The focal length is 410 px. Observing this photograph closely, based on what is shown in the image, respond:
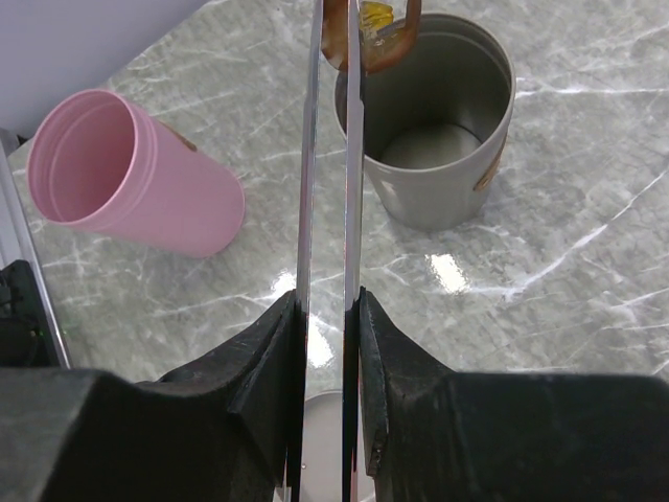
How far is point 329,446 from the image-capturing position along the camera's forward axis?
1.211ft

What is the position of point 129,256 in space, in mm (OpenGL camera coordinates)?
(-242, -9, -464)

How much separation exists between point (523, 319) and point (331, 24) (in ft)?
0.931

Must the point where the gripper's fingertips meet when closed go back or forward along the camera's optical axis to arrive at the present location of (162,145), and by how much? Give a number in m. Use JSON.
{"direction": "forward", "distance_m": 0.163}

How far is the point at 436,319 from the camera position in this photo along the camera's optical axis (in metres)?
0.365

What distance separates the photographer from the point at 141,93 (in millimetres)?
500

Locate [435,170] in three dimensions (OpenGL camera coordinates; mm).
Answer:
(52, 44, -231)

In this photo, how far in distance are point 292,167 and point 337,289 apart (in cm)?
13.6

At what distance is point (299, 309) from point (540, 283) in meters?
0.280

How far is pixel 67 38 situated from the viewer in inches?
19.39

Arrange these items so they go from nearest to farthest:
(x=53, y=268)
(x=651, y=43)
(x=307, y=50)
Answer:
(x=651, y=43), (x=307, y=50), (x=53, y=268)

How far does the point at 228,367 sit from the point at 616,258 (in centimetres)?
35.6

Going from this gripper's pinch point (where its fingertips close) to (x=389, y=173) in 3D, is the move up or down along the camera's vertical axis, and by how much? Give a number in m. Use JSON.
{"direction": "up", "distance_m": 0.063}

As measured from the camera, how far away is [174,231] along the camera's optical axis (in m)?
0.354

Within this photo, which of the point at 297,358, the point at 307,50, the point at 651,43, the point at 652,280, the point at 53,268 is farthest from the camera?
the point at 53,268

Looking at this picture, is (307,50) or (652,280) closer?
(652,280)

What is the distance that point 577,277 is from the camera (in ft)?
1.118

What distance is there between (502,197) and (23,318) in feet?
1.772

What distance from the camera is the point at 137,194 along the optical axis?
29.8 centimetres

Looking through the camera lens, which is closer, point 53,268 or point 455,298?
point 455,298

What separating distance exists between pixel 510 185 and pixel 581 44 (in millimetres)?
147

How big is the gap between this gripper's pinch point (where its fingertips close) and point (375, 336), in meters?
0.052

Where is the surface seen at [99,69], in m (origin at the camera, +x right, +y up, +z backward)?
(-0.322, 0.237, -0.539)

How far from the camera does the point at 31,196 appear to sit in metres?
0.305

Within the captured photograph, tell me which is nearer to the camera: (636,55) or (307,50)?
(636,55)

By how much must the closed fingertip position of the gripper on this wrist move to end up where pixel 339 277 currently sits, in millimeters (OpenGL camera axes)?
(2, -9, -246)

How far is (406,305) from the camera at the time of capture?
0.374 meters
